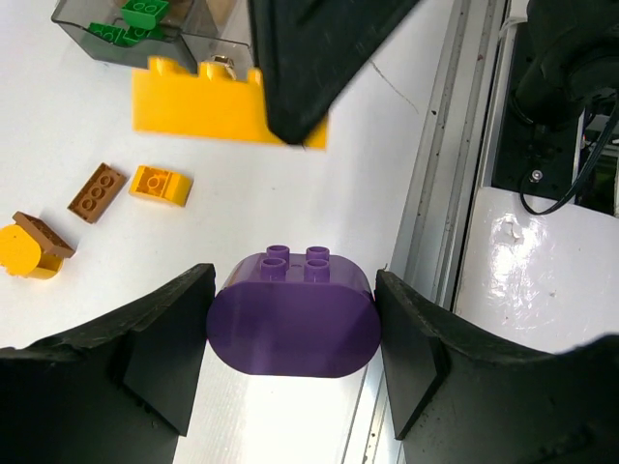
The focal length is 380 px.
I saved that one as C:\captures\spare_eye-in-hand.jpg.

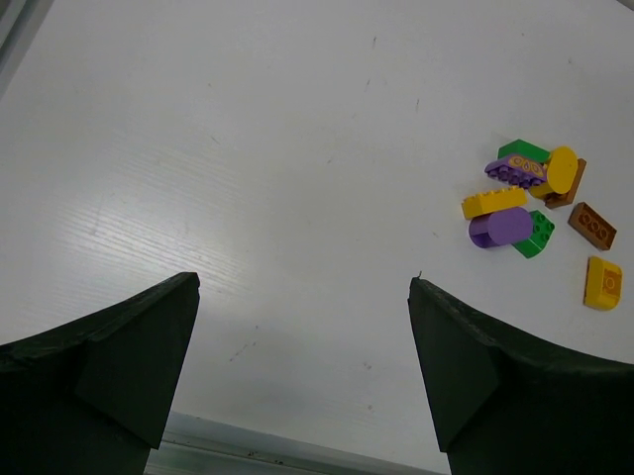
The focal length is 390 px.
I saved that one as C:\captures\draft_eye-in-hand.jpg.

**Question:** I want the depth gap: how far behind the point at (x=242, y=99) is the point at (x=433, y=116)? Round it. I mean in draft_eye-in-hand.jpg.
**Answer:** 6 cm more distance.

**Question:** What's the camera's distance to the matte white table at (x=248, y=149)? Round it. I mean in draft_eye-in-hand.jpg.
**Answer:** 38 cm from the camera.

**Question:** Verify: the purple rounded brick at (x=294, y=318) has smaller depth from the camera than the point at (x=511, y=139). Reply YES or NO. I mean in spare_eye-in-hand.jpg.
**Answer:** YES

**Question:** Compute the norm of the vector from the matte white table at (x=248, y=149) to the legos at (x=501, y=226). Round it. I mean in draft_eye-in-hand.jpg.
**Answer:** Just about 28 cm.

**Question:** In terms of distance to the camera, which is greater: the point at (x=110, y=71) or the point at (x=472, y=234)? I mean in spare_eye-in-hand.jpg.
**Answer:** the point at (x=110, y=71)

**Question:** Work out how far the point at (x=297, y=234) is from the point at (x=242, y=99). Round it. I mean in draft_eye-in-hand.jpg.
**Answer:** Estimated: 14 cm.

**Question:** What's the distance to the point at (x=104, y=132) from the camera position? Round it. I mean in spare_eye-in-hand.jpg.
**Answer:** Close to 45 cm.

